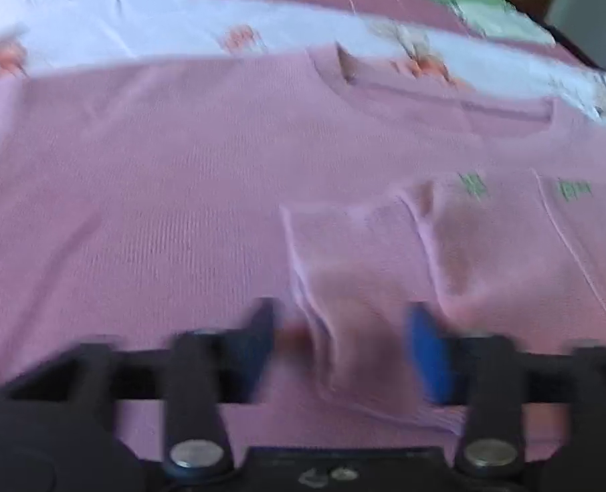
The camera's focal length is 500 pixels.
Question: Let me check the distance from the point at (547, 181) to the point at (495, 287). Use cm. Tell me briefly.
Answer: Best guess: 10.5 centimetres.

Question: Let me know the depth of the point at (424, 20). Use cm. Tell me briefly.
Answer: Its depth is about 109.7 centimetres.

Question: Which is closer to the camera if you compare the point at (495, 287) and the point at (547, 181)? Tell me briefly.
Answer: The point at (495, 287) is closer.

Question: distance between the point at (424, 20) and the point at (368, 160), in cm? Tell me briefly.
Answer: I'd say 102.9 centimetres.

Question: Distance from camera: which is greater, the point at (368, 160) or the point at (287, 490)? Tell me briefly.
Answer: Looks like the point at (368, 160).

Question: Say the depth of the point at (422, 420). Use cm. Tell me briefly.
Answer: Around 14.8 centimetres.

Question: Please give distance of the point at (287, 490) from the point at (203, 200). Use cm. Tell me briefly.
Answer: Around 15.2 centimetres, point to point.

Question: Tell me the distance from the camera to the point at (203, 200). Use cm. Tell me briefly.
Answer: 19.7 centimetres or so.

